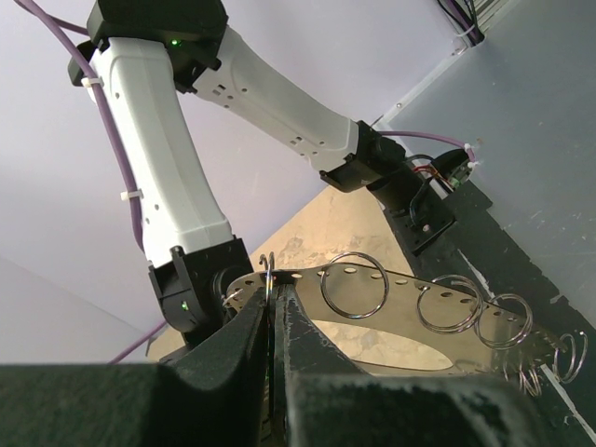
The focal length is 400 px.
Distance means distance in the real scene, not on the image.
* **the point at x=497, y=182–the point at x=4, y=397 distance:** 52.2 cm.
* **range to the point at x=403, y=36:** 73.3 cm.
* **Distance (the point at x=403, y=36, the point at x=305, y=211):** 37.8 cm.
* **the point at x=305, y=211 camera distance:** 83.1 cm.
